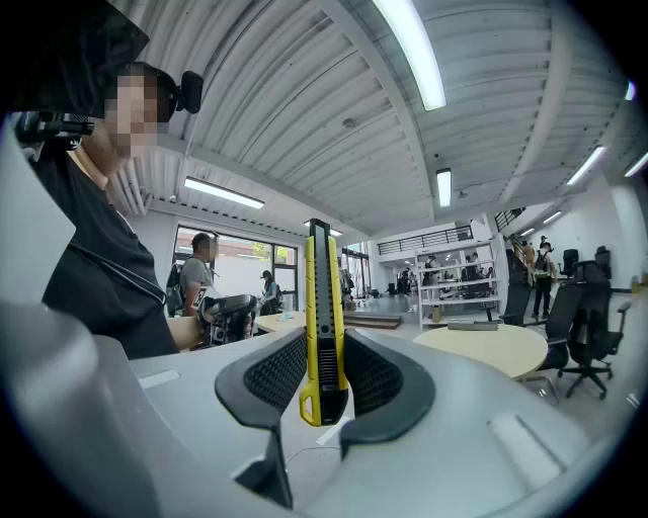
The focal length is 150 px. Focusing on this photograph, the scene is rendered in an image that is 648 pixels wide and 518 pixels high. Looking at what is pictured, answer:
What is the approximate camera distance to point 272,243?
176.60 inches

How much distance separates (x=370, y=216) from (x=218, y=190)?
317.8cm

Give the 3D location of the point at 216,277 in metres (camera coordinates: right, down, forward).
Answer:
(-2.619, 0.504, 3.186)

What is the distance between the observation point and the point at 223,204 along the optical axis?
2710 millimetres

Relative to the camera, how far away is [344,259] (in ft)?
20.462

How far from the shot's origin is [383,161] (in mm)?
1883

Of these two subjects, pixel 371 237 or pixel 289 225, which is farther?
pixel 371 237

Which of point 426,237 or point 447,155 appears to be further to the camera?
point 426,237

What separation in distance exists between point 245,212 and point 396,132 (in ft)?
10.570

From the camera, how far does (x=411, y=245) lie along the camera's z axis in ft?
24.574

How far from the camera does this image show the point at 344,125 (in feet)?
4.370

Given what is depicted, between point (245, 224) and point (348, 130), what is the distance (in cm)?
321.3

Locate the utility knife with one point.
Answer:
(325, 294)

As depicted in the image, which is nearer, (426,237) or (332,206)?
(332,206)

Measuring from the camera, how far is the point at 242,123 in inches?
46.36

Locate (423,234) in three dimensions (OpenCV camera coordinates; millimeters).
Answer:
(5634, -1294, 7865)

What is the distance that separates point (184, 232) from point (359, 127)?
13.038 ft

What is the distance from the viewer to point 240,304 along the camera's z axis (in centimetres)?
27.9
